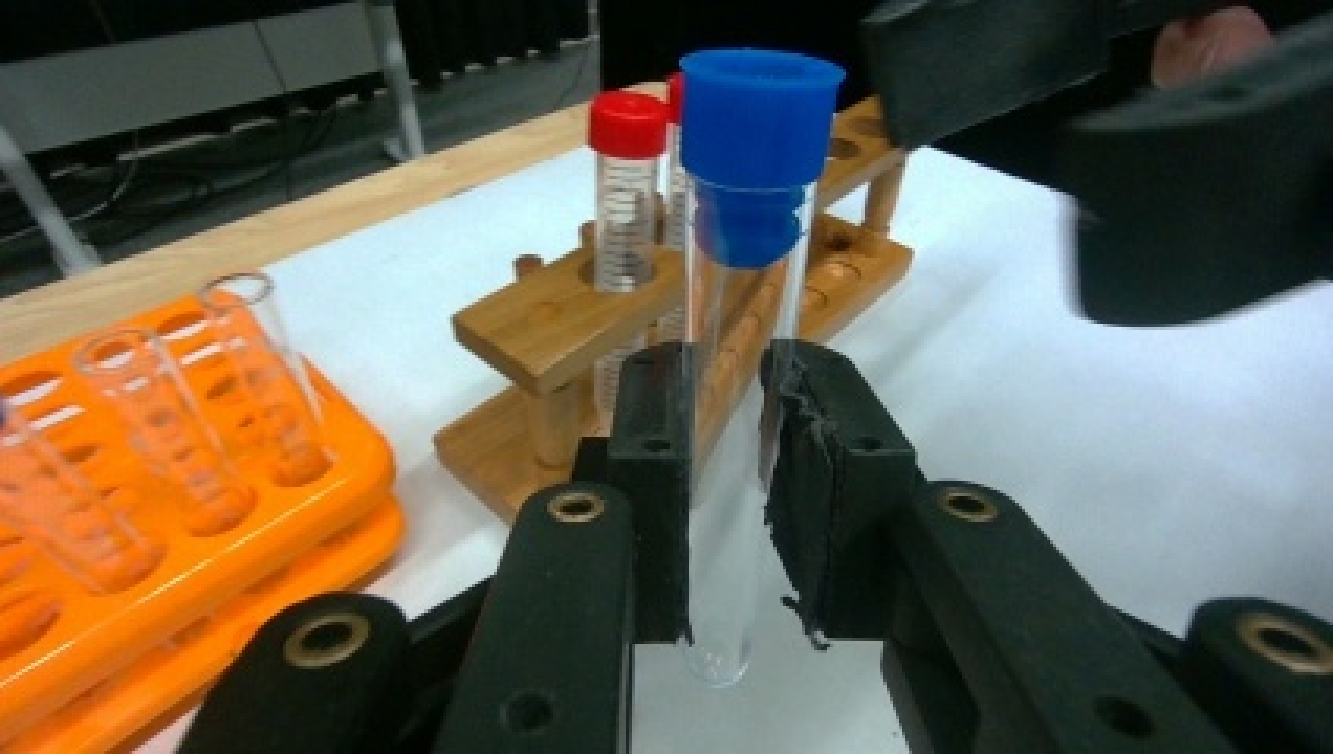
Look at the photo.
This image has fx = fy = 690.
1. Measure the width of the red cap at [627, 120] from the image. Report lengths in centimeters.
That'd be about 1.9 cm.
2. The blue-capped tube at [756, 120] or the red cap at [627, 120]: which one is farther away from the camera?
It's the red cap.
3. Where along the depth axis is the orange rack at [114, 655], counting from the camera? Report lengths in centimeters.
Looks like 15.8 cm.
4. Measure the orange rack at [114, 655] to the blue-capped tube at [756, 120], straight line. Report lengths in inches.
About 7.5 in.
